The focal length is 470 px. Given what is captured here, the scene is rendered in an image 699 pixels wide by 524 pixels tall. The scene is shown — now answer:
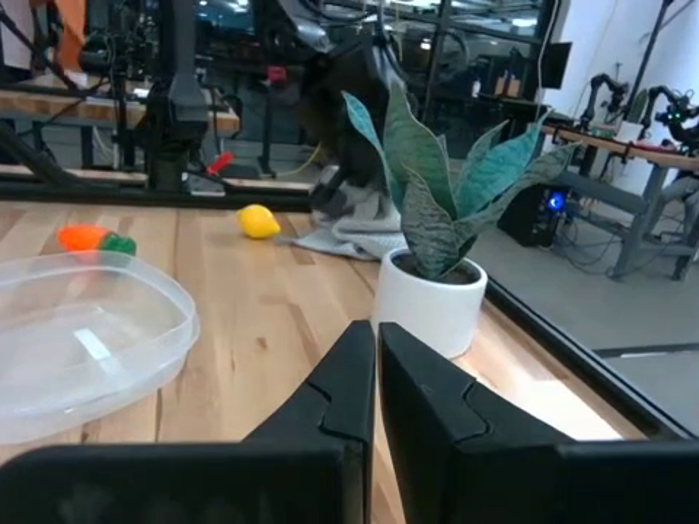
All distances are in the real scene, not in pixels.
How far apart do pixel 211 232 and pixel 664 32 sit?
173.90 inches

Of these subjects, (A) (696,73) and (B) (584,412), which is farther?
(A) (696,73)

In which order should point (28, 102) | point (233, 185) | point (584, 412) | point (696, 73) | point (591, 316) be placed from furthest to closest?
point (696, 73) → point (591, 316) → point (28, 102) → point (233, 185) → point (584, 412)

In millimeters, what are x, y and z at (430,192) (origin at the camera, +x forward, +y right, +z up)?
(377, 64, 55)

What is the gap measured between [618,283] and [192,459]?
3349 millimetres

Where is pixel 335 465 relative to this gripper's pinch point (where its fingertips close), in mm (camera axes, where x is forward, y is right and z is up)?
(-74, -10, 3)

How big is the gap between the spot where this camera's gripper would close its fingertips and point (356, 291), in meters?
0.429

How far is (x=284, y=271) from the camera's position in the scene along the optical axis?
0.560 m

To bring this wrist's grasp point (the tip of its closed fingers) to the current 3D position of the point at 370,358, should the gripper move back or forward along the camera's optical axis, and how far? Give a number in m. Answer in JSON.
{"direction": "back", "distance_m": 0.024}

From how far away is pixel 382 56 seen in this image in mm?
490

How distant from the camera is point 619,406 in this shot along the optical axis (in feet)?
1.316

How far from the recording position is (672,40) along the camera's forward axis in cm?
369.0

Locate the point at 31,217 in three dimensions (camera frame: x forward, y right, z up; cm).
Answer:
(59.2, -40.7, 5.7)

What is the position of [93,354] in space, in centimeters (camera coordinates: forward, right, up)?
(35.6, -19.5, -7.1)

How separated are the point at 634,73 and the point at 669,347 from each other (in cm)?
262.1

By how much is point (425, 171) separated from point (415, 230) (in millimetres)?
53

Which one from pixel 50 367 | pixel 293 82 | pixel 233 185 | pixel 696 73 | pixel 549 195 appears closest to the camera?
pixel 50 367

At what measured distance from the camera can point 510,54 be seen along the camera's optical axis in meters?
4.262

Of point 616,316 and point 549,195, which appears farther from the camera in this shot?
point 549,195

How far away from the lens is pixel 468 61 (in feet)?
14.218

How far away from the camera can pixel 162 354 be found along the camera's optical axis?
306 mm

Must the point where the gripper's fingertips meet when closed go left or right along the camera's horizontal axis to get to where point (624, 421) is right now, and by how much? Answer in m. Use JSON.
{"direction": "right", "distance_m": 0.217}

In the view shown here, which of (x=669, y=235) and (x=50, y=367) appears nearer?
(x=50, y=367)

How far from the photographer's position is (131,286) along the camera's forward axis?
1.329 feet

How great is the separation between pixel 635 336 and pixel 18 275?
2.540 metres

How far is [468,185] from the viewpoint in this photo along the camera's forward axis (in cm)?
41.2

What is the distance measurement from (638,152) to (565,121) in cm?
91.4
